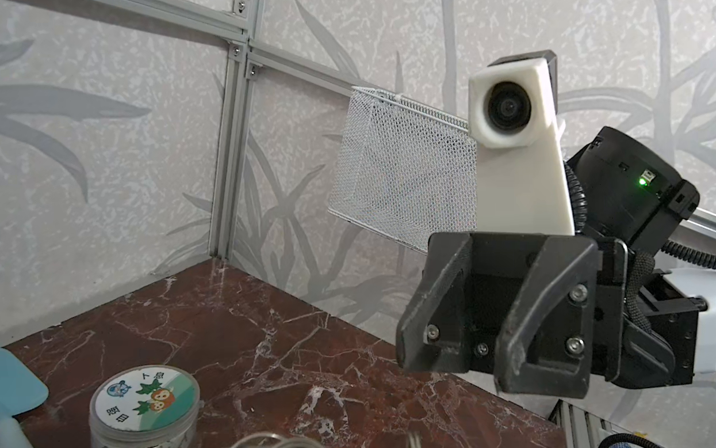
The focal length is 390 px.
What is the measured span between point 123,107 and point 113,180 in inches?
3.86

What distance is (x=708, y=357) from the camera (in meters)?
0.22

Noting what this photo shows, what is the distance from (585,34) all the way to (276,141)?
53.6 centimetres

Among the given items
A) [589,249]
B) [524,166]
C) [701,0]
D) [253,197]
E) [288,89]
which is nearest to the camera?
[589,249]

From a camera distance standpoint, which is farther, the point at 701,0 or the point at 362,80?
the point at 362,80

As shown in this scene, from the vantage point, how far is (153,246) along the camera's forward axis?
2.395ft

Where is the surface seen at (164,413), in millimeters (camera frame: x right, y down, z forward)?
(-170, 162, 370)

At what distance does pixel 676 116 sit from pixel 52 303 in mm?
901

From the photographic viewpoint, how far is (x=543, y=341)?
0.15 m

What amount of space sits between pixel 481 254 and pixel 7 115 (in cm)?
54.7

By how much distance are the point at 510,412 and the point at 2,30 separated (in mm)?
772

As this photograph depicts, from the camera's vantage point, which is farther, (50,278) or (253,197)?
(253,197)

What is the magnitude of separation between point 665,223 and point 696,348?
0.09 m

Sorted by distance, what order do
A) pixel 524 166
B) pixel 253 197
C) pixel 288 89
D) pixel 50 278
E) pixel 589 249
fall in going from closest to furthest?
1. pixel 589 249
2. pixel 524 166
3. pixel 50 278
4. pixel 288 89
5. pixel 253 197

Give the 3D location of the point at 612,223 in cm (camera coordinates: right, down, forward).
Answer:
(15.7, -0.1, 21.7)

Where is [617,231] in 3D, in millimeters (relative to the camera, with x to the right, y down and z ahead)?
(161, 4, 217)

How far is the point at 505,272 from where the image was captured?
0.18 metres

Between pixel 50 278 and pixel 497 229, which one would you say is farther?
pixel 50 278

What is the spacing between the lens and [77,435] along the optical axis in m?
0.43

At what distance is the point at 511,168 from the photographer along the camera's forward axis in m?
0.18

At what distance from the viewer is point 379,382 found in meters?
0.59

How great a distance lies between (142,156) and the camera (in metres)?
0.66

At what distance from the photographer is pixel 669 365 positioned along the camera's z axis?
0.22 m
